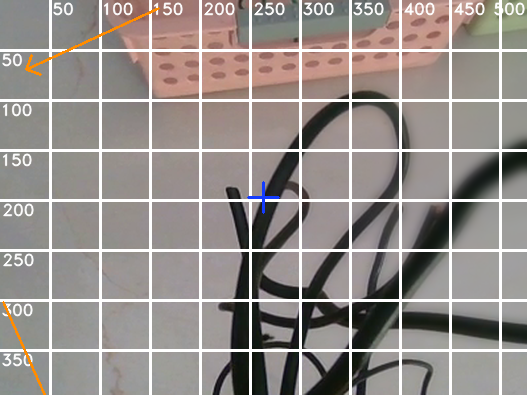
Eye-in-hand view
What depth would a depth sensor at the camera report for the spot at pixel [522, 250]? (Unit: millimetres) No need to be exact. 313 millimeters, roughly.
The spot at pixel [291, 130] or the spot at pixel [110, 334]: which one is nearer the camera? The spot at pixel [110, 334] sits closer.
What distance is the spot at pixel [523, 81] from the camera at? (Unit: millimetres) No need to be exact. Depth: 354 millimeters.
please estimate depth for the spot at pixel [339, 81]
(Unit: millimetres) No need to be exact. Estimated at 352 millimeters.
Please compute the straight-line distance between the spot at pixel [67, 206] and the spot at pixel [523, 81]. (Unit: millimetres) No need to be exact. About 309 millimeters.
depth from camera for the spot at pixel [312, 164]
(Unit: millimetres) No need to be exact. Maybe 331 millimeters.
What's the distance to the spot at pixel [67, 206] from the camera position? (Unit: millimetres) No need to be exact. Estimated at 320 millimeters.
